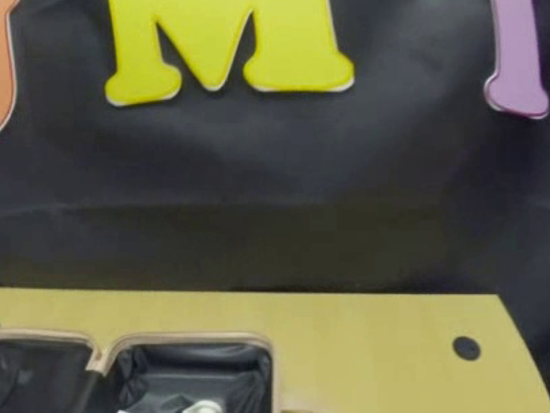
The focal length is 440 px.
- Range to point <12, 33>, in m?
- About 0.579 meters.
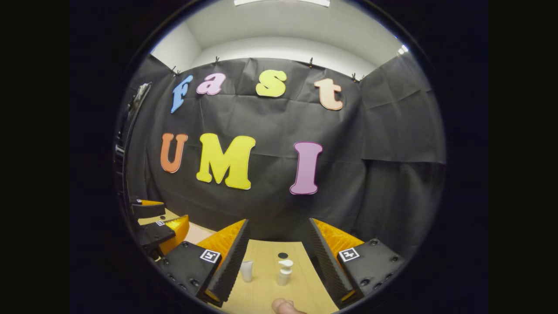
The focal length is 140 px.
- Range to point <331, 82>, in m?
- About 0.771 meters.
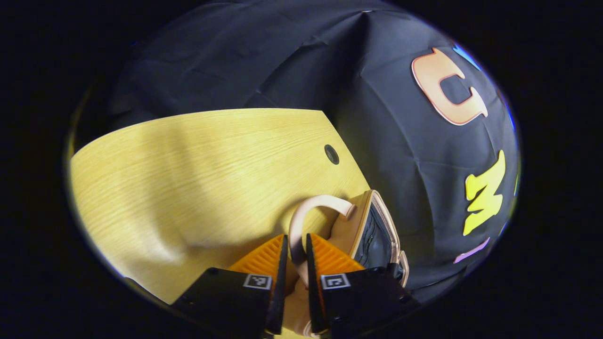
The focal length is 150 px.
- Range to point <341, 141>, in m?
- About 0.410 meters.
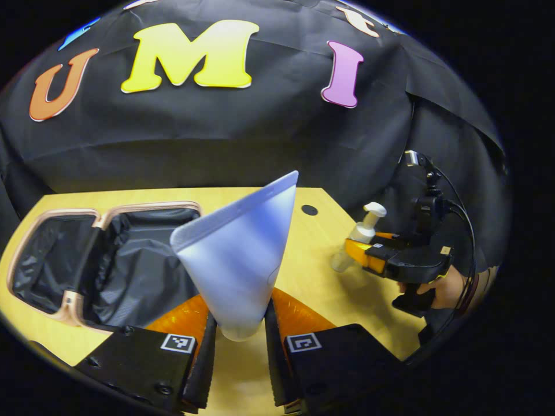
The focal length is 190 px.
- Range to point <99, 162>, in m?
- About 0.318 meters.
